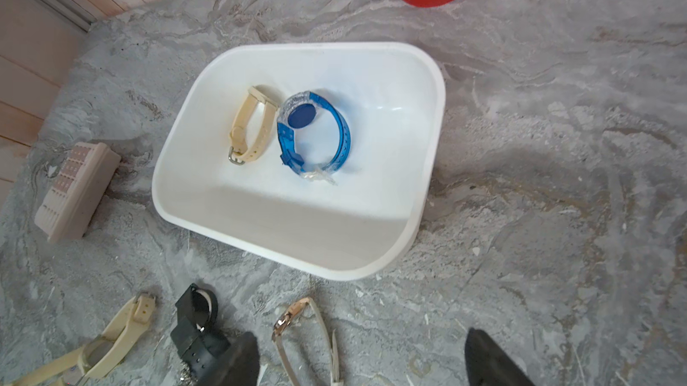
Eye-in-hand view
Only counting the approach direction, the tan-strapped watch at pixel [298, 306] is forward of the fingertip plane by 4 inches.
The gap between the jaw tips and the blue watch at pixel [298, 110] is about 9 inches.
For the fingers to line up with the tan-strapped watch at pixel [298, 306], the hand should shift 2 inches to the left.
